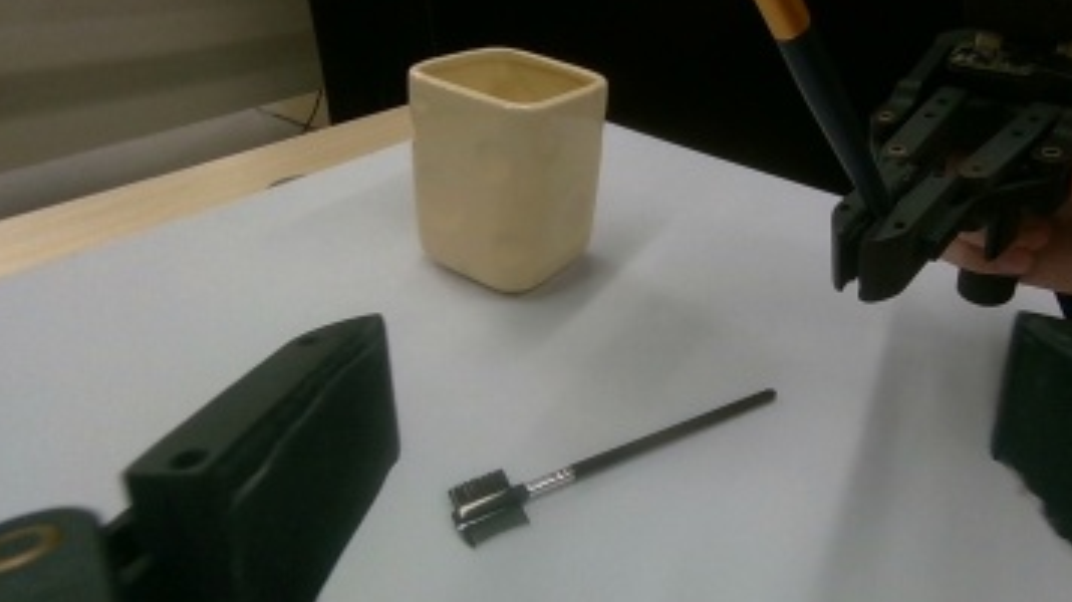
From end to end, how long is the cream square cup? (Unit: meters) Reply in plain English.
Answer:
The real-world length of the cream square cup comes to approximately 0.139m.
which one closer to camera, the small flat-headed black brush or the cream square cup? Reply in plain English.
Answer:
Of the small flat-headed black brush and the cream square cup, the camera is closer to the small flat-headed black brush.
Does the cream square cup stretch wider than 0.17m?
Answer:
No
